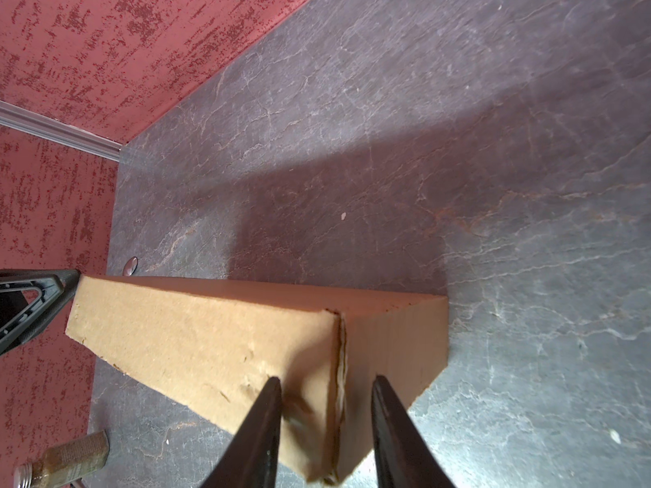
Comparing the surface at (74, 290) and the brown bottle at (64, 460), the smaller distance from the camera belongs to the surface at (74, 290).
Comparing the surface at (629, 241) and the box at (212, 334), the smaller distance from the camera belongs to the box at (212, 334).
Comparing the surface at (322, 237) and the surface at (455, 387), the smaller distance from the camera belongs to the surface at (455, 387).
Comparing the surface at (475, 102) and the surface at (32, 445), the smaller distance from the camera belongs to the surface at (475, 102).
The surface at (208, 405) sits 124 millimeters from the camera.
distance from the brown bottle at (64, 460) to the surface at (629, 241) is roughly 784 millimeters
